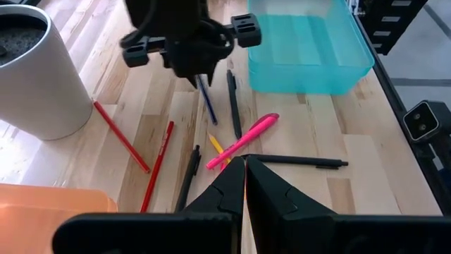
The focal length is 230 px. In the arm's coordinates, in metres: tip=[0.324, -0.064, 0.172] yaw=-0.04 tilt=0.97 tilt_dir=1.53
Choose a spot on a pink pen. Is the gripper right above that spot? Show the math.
Pink pen: pixel (242, 141)
Going straight down, the gripper lands at: (237, 239)
Offset right in the image ≈ 0.011 m
Offset up in the image ≈ 0.124 m
Image right, in the arm's axes = (cos(yaw), sin(yaw)) = (cos(-0.04), sin(-0.04)) = (0.999, -0.040)
Image up, in the arm's axes = (-sin(yaw), cos(yaw)) = (0.040, 0.999)
Move = offset right * image right + offset up * image up = 0.011 * (0.999, -0.040) + 0.124 * (0.040, 0.999) = (0.016, 0.123) m
New position = tip + move = (0.324, -0.064) + (0.016, 0.123) = (0.340, 0.059) m
Distance to move = sqrt(0.016^2 + 0.123^2) = 0.124 m
Lined up (within 0.02 m)? 0.124 >= 0.02, so no
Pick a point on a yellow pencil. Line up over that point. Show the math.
Yellow pencil: pixel (215, 145)
Going straight down, the gripper lands at: (237, 239)
Offset right in the image ≈ -0.027 m
Offset up in the image ≈ 0.121 m
Image right, in the arm's axes = (cos(yaw), sin(yaw)) = (cos(-0.04), sin(-0.04)) = (0.999, -0.040)
Image up, in the arm's axes = (-sin(yaw), cos(yaw)) = (0.040, 0.999)
Move = offset right * image right + offset up * image up = -0.027 * (0.999, -0.040) + 0.121 * (0.040, 0.999) = (-0.022, 0.122) m
New position = tip + move = (0.324, -0.064) + (-0.022, 0.122) = (0.302, 0.058) m
Distance to move = sqrt((-0.022)^2 + 0.122^2) = 0.124 m
Lined up before the move (within 0.02 m)? 0.124 >= 0.02, so no
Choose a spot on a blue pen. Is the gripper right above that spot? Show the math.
Blue pen: pixel (208, 101)
Going straight down, the gripper lands at: (237, 239)
Offset right in the image ≈ -0.041 m
Offset up in the image ≈ 0.204 m
Image right, in the arm's axes = (cos(yaw), sin(yaw)) = (cos(-0.04), sin(-0.04)) = (0.999, -0.040)
Image up, in the arm's axes = (-sin(yaw), cos(yaw)) = (0.040, 0.999)
Move = offset right * image right + offset up * image up = -0.041 * (0.999, -0.040) + 0.204 * (0.040, 0.999) = (-0.033, 0.205) m
New position = tip + move = (0.324, -0.064) + (-0.033, 0.205) = (0.291, 0.141) m
Distance to move = sqrt((-0.033)^2 + 0.205^2) = 0.208 m
Lined up (within 0.02 m)? 0.208 >= 0.02, so no
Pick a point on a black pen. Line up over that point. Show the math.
Black pen: pixel (299, 161)
Going straight down, the gripper lands at: (237, 239)
Offset right in the image ≈ 0.087 m
Offset up in the image ≈ 0.095 m
Image right, in the arm's axes = (cos(yaw), sin(yaw)) = (cos(-0.04), sin(-0.04)) = (0.999, -0.040)
Image up, in the arm's axes = (-sin(yaw), cos(yaw)) = (0.040, 0.999)
Move = offset right * image right + offset up * image up = 0.087 * (0.999, -0.040) + 0.095 * (0.040, 0.999) = (0.091, 0.091) m
New position = tip + move = (0.324, -0.064) + (0.091, 0.091) = (0.415, 0.027) m
Distance to move = sqrt(0.091^2 + 0.091^2) = 0.129 m
Lined up before the move (within 0.02 m)? 0.129 >= 0.02, so no
